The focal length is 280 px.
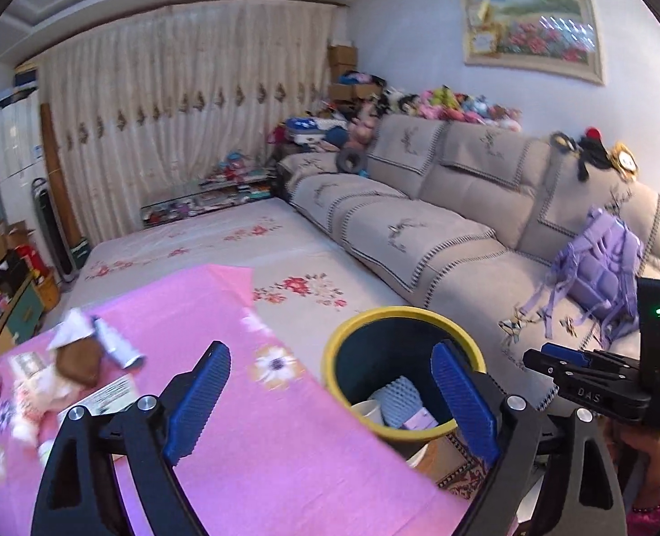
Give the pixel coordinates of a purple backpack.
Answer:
(601, 273)

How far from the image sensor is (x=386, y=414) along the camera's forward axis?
0.459m

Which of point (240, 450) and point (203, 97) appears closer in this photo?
point (240, 450)

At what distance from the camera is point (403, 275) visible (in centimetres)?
109.7

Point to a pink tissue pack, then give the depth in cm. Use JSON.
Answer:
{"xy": [418, 422], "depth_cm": 34.5}

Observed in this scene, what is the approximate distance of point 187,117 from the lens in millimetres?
2067

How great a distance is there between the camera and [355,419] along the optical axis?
0.808 feet

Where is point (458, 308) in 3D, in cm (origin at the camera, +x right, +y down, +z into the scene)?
(43.1, 13.4, 85.5)

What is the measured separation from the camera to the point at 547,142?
1.034 metres

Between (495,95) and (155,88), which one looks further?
(155,88)

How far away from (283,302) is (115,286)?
3.525 ft

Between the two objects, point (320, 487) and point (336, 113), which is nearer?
point (320, 487)

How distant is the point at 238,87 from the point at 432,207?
207.8 centimetres

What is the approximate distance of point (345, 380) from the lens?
438 mm

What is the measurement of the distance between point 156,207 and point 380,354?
2464 millimetres

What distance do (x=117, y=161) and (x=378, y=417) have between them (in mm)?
2793

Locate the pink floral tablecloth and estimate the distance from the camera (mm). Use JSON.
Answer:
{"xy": [262, 463], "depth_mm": 199}

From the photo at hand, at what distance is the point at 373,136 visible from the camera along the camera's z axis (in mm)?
2072

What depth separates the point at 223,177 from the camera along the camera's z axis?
2.371m

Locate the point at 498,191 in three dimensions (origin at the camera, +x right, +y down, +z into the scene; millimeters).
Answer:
(852, -392, 1183)
